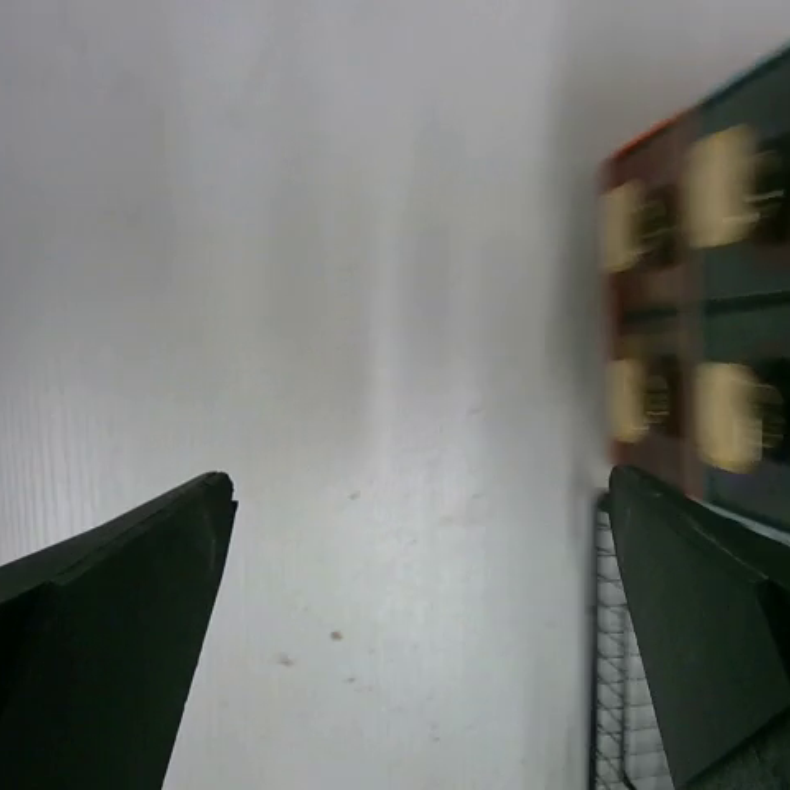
<question>What's the straight-line gap from fingertip to the drawer at (752,387)?</question>
<answer>13.2 cm</answer>
